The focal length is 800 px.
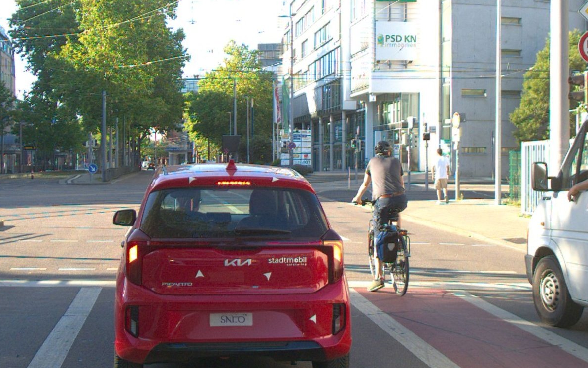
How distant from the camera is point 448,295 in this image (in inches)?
379

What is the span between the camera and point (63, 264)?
460 inches

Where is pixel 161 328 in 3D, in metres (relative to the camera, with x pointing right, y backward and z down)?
(-0.83, -4.99, 0.87)

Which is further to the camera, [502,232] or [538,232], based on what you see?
[502,232]

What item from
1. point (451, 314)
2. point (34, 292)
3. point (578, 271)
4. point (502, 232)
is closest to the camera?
point (578, 271)

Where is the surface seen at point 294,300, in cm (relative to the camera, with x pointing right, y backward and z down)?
(0, -511, 70)

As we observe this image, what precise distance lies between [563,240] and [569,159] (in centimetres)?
76

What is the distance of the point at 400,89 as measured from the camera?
67492 mm

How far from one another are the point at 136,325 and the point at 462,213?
19.1 metres

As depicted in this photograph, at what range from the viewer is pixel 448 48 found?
65173 mm

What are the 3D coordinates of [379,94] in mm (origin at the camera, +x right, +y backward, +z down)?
(7914, -74001, -7842)

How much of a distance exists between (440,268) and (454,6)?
53.8 meters

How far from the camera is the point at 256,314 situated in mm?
5192

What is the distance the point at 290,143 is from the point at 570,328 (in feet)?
173

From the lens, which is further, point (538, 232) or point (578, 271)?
point (538, 232)

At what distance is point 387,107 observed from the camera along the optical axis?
71.7 meters

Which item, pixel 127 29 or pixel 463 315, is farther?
pixel 127 29

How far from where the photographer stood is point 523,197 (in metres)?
22.7

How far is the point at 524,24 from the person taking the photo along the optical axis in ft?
212

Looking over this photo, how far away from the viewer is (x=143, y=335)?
4.92m

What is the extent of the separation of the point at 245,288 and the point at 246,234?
0.34 meters

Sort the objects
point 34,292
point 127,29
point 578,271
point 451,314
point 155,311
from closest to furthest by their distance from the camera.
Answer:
1. point 155,311
2. point 578,271
3. point 451,314
4. point 34,292
5. point 127,29

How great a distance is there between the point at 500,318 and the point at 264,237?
401 cm
